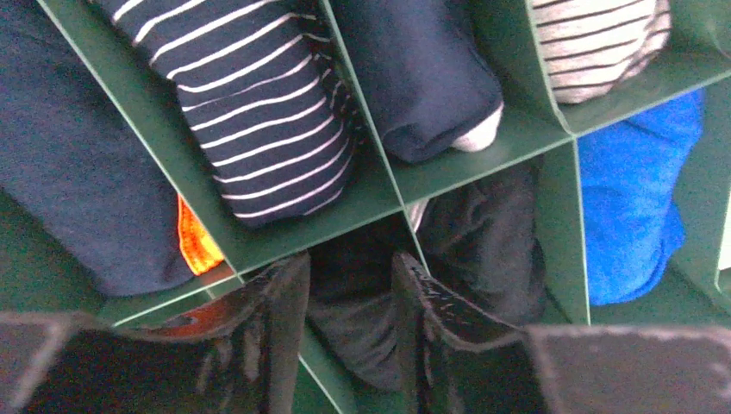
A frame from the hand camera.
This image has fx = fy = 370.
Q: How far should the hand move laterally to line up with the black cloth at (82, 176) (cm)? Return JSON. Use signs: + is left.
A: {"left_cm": 7.4}
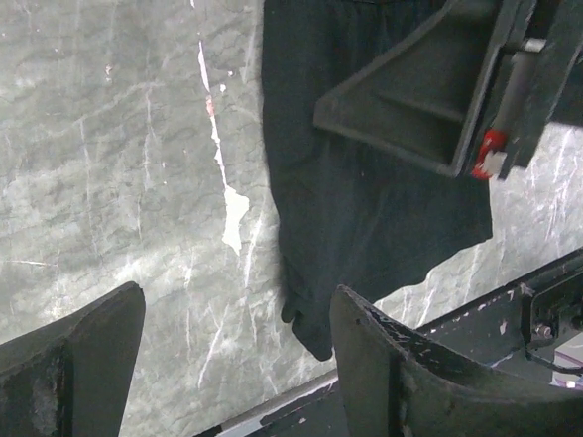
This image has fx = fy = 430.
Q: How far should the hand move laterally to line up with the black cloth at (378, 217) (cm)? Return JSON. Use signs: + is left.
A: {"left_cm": -8.9}
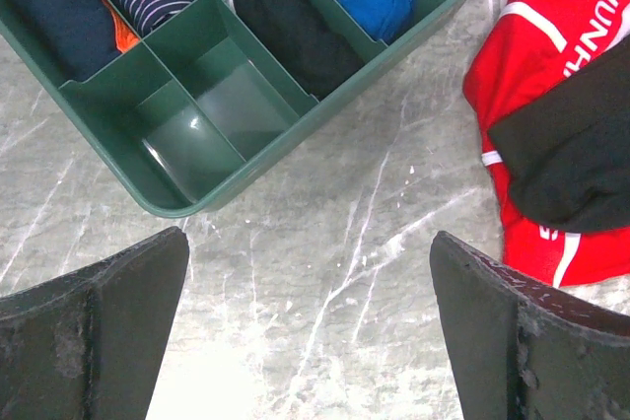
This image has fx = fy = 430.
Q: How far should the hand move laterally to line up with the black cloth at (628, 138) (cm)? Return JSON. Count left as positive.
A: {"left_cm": -23.5}
